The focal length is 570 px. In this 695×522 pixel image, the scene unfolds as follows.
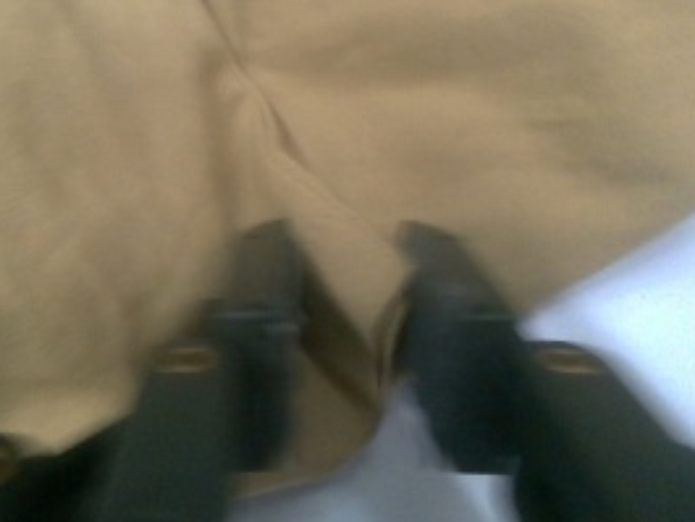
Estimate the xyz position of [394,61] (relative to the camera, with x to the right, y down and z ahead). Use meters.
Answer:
(0.011, -0.050, 0.142)

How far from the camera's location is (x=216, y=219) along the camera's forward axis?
126 millimetres

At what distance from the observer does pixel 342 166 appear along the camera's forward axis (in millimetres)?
135

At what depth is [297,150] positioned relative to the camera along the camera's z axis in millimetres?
135

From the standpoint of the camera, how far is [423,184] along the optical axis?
136mm

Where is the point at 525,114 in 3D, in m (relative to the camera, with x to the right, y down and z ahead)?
(0.043, -0.036, 0.142)

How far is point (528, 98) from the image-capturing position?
0.143 meters

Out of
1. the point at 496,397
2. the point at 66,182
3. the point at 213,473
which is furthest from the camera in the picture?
the point at 66,182

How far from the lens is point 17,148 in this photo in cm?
13.1

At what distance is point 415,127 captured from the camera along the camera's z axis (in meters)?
0.139

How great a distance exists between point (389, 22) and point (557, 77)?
1.70 inches

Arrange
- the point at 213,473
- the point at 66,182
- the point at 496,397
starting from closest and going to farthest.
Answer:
the point at 213,473
the point at 496,397
the point at 66,182

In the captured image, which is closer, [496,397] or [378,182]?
[496,397]

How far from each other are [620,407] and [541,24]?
11.1 centimetres

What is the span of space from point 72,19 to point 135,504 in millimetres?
135

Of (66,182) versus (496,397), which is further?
(66,182)

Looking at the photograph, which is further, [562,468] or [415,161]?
[415,161]

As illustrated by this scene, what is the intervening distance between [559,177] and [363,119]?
0.047 meters

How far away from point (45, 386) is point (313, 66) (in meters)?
0.098

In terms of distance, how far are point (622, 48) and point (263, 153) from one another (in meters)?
0.093

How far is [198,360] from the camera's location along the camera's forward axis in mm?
73

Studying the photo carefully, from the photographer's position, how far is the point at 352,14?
0.142 m

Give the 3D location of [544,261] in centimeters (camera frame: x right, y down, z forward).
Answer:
(4.2, 0.0, 12.8)
